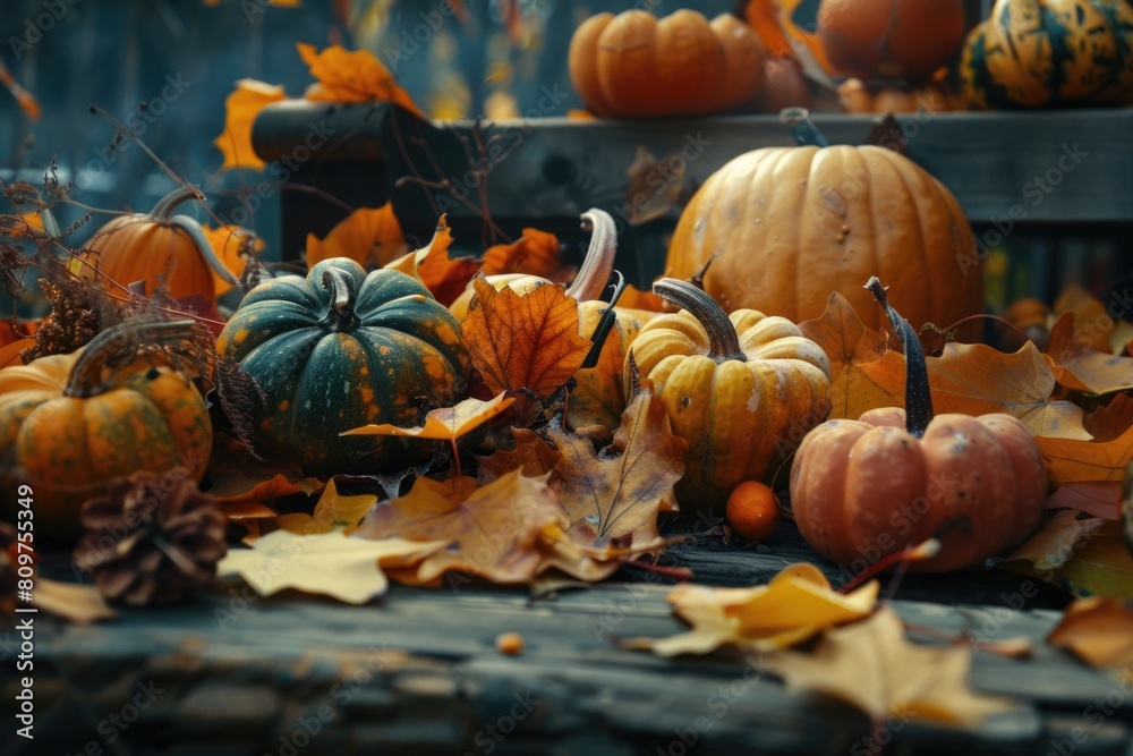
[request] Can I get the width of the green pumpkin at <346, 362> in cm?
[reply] 12.4 cm
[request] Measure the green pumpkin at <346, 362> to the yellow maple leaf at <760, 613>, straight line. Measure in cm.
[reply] 25.7 cm
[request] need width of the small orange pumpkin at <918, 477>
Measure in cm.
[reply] 11.0 cm
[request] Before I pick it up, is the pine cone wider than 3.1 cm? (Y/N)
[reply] Y
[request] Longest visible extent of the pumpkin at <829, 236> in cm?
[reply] 19.0 cm
